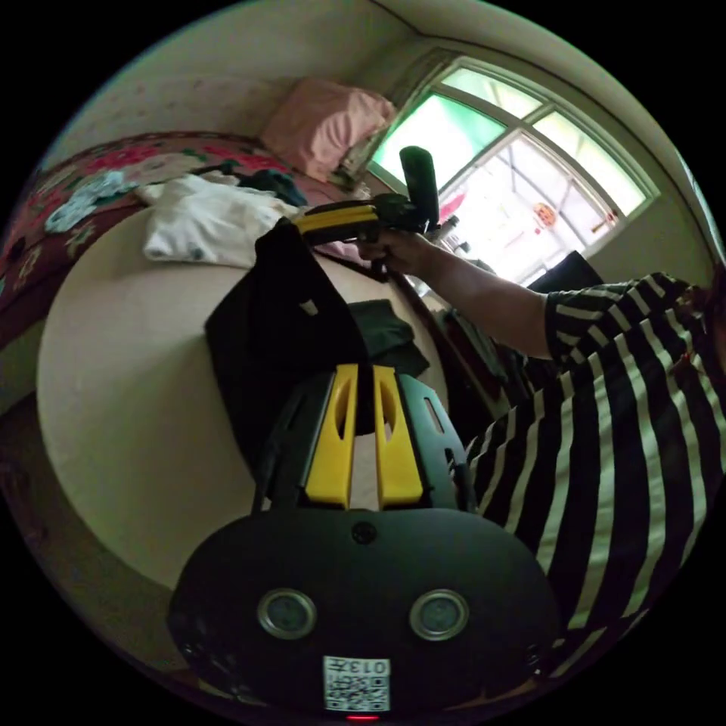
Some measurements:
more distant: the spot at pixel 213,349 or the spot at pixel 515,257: the spot at pixel 515,257
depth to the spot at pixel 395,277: 833 millimetres
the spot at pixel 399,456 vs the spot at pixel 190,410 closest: the spot at pixel 399,456
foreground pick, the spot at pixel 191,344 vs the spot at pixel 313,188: the spot at pixel 191,344
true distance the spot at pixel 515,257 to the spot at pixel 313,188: 3470 millimetres
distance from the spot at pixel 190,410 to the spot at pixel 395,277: 826 millimetres
